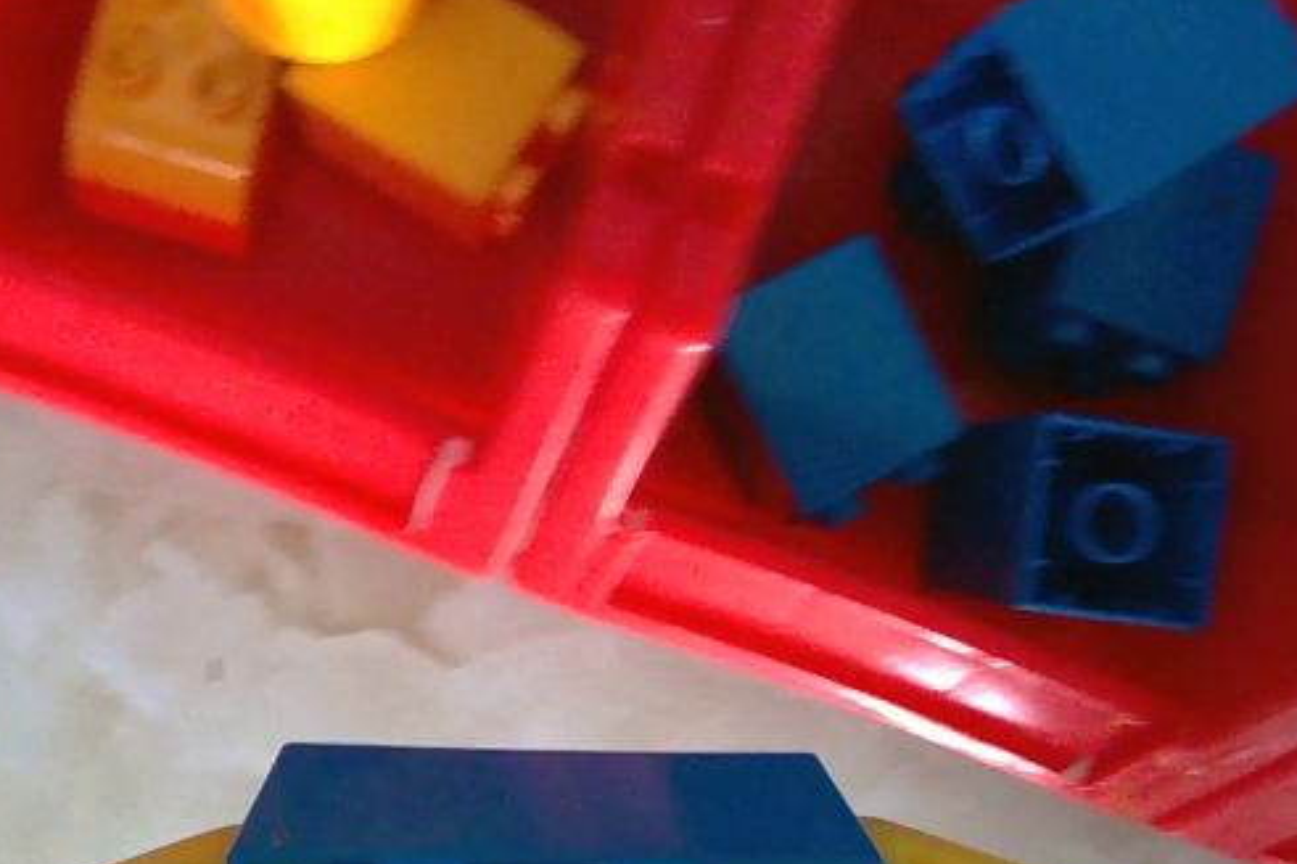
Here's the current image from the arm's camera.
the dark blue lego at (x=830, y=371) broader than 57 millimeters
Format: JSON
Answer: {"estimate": false}
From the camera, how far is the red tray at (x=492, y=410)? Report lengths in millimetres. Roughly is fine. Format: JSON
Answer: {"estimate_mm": 153}
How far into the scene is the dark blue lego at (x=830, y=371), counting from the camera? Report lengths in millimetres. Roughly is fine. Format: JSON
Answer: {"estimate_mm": 173}
